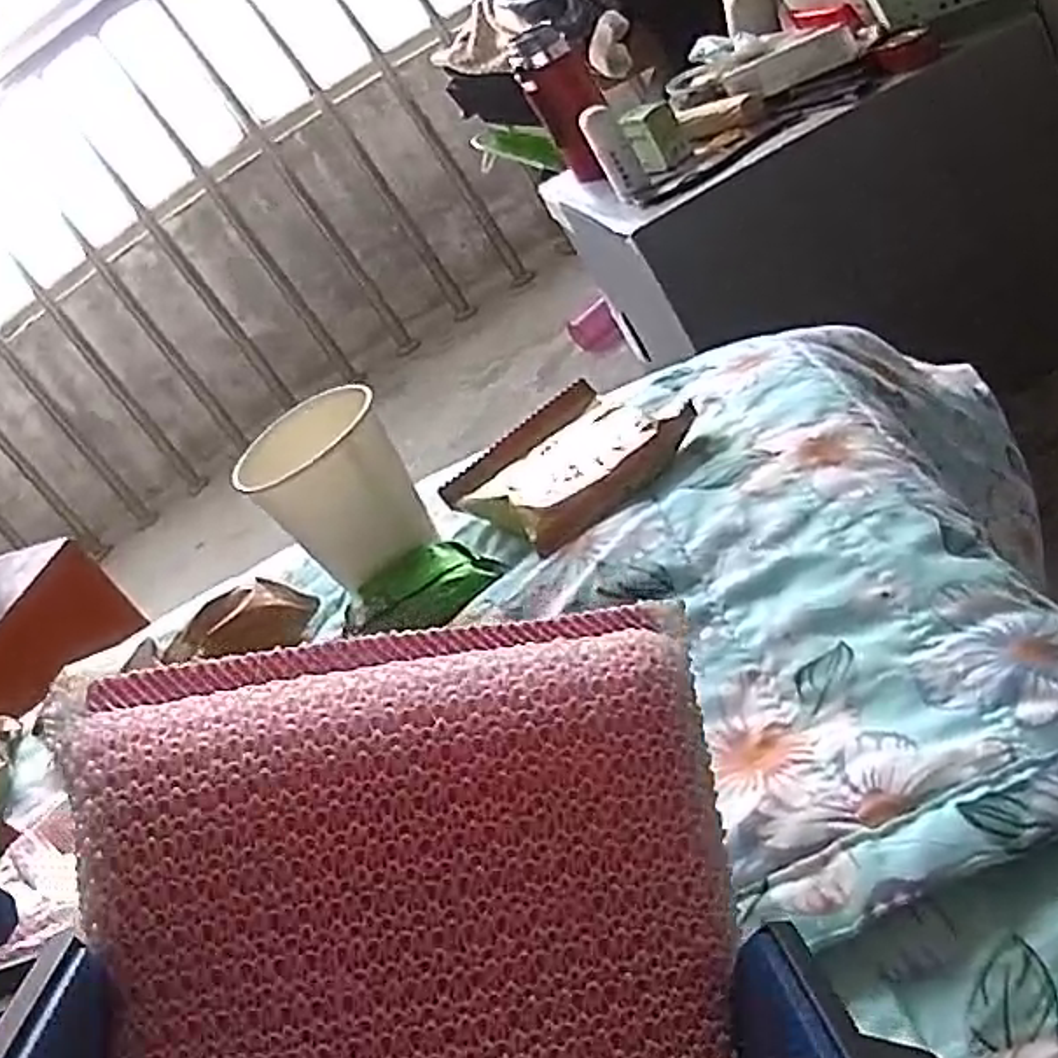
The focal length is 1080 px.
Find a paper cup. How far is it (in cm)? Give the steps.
Pixel: (322, 471)
Edge pixels: (280, 525), (395, 453)
Size in pixels = sqrt((395 - 280)**2 + (525 - 453)**2) = 136 px
Actual size ~ 6.2 cm
Depth = focal length * actual size / size in pixels = 1080 * 6.2 / 136 = 49.2 cm
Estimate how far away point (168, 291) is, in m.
2.272
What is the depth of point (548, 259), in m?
2.309
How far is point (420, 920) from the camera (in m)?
0.119
